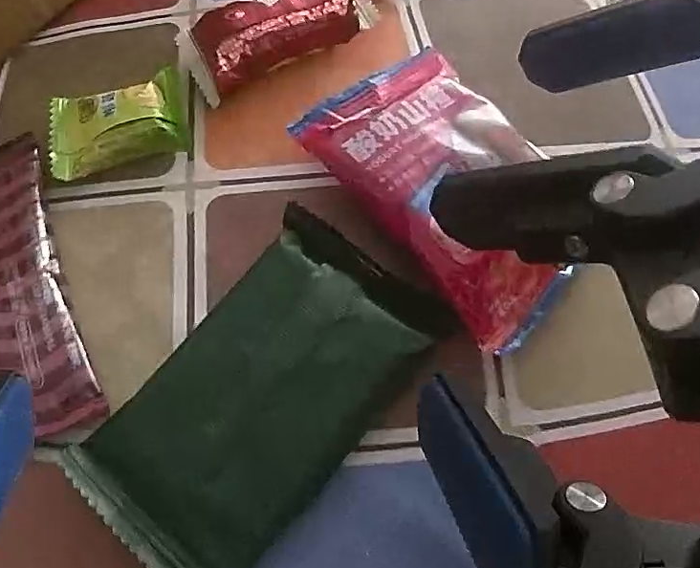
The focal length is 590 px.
am i right that the spot at (583, 42) is further from camera than the spot at (591, 111)
(Y/N) N
Can you estimate how far the spot at (155, 188) is from the spot at (176, 235)? Approx. 0.7 inches
What's the 3D distance the spot at (355, 528) to the spot at (583, 42)? Approx. 5.1 inches
Does the camera see the spot at (355, 528) from a shorter distance than the spot at (176, 235)? (Y/N) Y
Estimate how far from the lens the spot at (433, 94) is. Approx. 6.2 inches
Tell me: the spot at (155, 188) or the spot at (535, 295), which is nearer the camera? The spot at (535, 295)
Let me check the distance from the spot at (591, 111) to the spot at (535, 295). Approx. 2.9 inches
